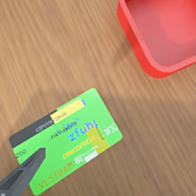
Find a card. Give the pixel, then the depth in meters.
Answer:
(67, 138), 0.234 meters

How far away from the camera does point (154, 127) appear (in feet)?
0.773

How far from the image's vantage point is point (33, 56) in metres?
0.242

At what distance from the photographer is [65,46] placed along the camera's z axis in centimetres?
24.3

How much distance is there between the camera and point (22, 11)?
24.7 cm

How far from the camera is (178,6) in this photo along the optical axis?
0.807 ft

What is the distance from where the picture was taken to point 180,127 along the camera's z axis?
0.773 feet

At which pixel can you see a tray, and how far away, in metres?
(173, 21), 0.244 metres

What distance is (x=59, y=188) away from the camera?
230 mm
